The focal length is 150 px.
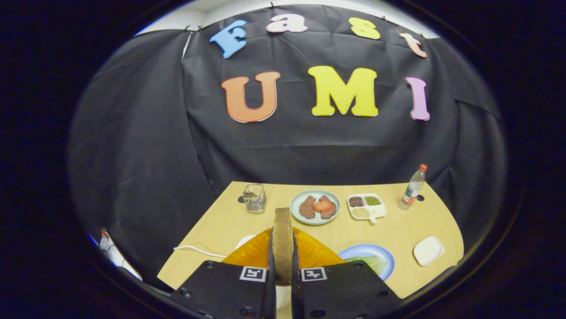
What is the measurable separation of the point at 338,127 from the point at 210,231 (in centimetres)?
81.4

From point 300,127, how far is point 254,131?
0.837 ft

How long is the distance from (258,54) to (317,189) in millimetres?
880

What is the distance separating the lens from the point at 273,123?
77.2 centimetres

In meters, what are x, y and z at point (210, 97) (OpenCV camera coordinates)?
(-0.425, -0.416, 0.718)

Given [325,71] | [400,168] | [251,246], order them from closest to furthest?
1. [251,246]
2. [325,71]
3. [400,168]

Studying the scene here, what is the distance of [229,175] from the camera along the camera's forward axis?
3.066 ft

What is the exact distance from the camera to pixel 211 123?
0.774 metres

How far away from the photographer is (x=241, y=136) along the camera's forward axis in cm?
81.9

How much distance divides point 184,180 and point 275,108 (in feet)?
2.370

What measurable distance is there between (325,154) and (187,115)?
0.871m

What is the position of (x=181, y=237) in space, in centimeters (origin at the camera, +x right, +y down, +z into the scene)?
(-68.2, 57.7, 66.5)

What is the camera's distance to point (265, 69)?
2.142 ft

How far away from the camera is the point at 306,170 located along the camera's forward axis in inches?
33.26

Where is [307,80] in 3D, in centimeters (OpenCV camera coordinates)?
(12.0, -46.3, 65.2)

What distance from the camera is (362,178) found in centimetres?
80.4

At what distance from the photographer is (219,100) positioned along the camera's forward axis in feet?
2.425

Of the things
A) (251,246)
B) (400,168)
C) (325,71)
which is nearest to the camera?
(251,246)

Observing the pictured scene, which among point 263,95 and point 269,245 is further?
point 263,95

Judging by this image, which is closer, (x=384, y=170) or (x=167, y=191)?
(x=167, y=191)

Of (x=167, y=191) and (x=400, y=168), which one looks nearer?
(x=167, y=191)

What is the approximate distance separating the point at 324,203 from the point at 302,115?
0.506 m

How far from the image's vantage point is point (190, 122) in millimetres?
761
